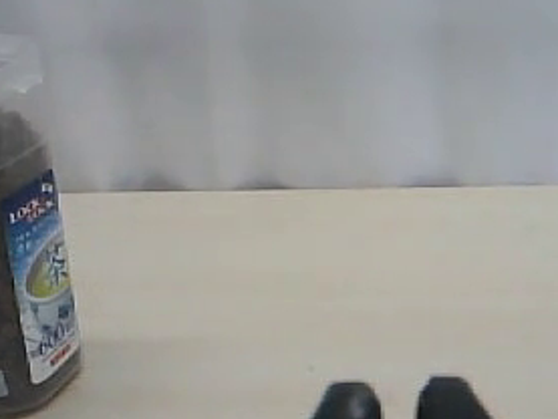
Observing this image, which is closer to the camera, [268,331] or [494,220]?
[268,331]

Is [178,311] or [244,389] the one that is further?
[178,311]

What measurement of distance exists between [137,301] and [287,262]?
0.095m

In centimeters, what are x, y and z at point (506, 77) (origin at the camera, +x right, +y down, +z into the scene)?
(15.6, -9.0, 67.0)

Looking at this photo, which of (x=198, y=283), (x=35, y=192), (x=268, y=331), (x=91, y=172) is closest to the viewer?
(x=35, y=192)

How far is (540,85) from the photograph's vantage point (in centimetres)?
67.1

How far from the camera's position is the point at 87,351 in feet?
1.775

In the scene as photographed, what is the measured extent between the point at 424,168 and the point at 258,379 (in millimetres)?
263

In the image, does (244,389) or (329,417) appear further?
(244,389)

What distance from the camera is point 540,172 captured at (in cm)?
70.3

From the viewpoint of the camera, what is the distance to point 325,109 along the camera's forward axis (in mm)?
696

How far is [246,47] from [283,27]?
29 millimetres

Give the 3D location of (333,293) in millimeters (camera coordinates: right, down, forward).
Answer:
(32, 49, 580)

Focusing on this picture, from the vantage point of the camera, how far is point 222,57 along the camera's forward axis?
0.687 metres

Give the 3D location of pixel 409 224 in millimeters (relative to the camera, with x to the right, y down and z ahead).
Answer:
(87, 10, 656)

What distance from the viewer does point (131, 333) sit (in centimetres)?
55.5

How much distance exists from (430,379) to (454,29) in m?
0.267

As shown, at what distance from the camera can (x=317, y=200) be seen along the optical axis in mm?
702

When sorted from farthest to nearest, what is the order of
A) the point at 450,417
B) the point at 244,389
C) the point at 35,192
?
the point at 244,389, the point at 35,192, the point at 450,417

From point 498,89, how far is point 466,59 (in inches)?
1.25

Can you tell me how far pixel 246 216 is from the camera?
2.246 ft

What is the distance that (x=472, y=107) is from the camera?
684 mm

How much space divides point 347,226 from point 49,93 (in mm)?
233
